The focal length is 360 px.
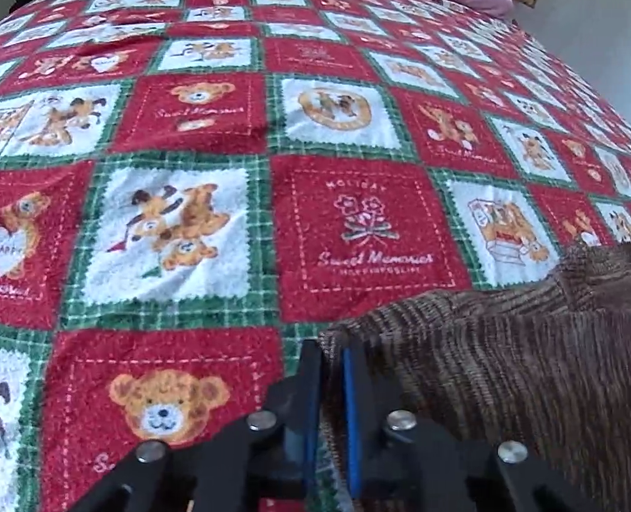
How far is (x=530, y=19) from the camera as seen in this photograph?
54.03 inches

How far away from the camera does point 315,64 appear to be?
0.266 metres

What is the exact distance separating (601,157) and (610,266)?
9.33 inches

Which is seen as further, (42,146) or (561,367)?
(42,146)

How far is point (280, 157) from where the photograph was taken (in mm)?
189

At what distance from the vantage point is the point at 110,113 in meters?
0.194

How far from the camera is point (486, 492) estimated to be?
6.0cm

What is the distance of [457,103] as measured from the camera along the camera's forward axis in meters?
0.285

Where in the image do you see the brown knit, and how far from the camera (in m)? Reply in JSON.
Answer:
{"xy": [577, 376], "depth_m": 0.132}

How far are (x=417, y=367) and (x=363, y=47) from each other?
0.328m

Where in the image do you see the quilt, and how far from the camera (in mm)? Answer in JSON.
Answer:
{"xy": [189, 112], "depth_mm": 202}

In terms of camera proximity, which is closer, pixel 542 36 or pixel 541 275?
pixel 541 275

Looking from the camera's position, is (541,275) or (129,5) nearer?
(541,275)

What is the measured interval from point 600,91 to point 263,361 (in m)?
2.195

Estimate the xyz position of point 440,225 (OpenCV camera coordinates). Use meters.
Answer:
(0.066, -0.017, 0.183)

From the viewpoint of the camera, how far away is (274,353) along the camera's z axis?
128mm

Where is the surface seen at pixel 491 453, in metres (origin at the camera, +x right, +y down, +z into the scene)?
(0.039, 0.044, 0.064)

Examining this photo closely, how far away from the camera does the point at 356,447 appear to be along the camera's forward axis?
0.233 ft

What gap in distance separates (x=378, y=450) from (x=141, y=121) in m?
0.212
